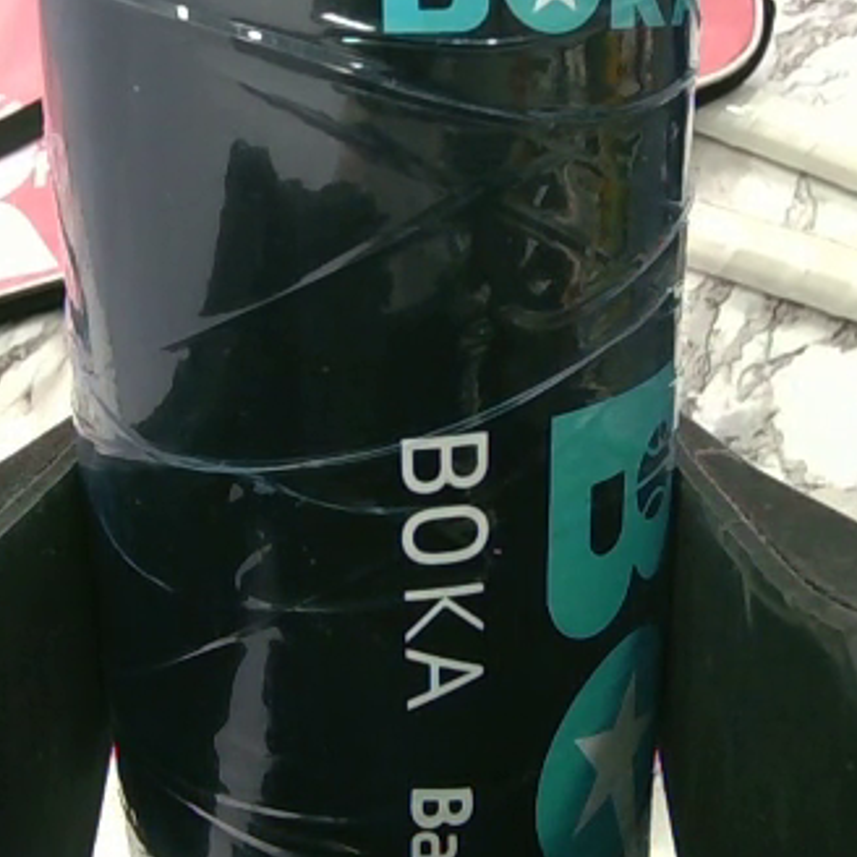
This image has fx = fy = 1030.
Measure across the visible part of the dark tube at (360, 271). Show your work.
Actual size ≈ 5.8 cm
Endpoints: (66, 271), (683, 271)
Size in the image = 683 - 66 = 617 px
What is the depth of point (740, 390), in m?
0.371
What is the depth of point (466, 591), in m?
0.090
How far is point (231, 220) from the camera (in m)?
0.082
